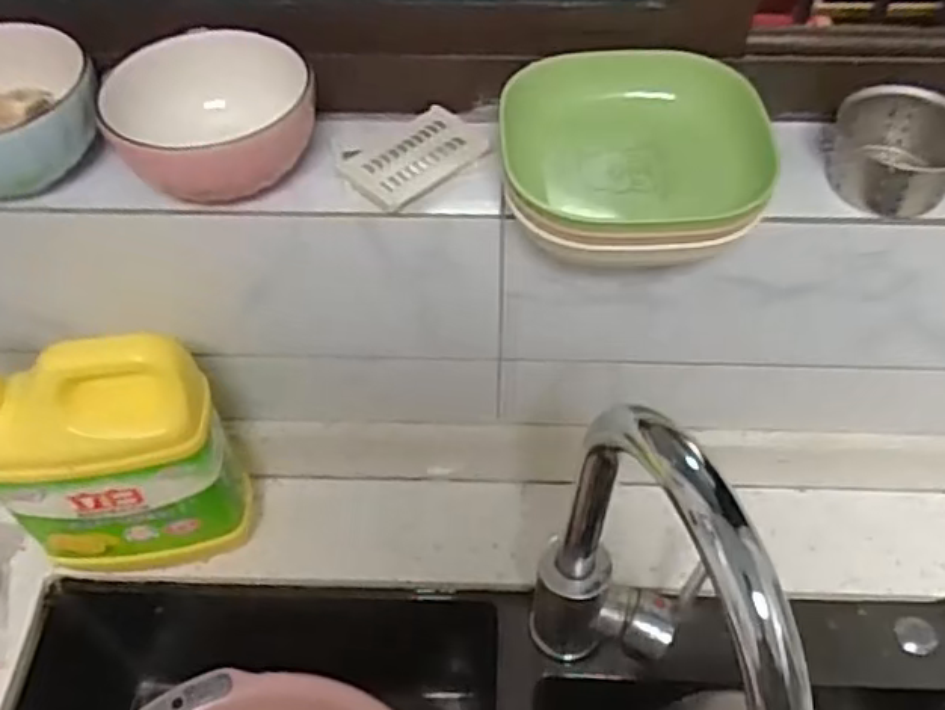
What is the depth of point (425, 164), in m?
0.508
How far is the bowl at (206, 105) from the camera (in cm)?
48.4
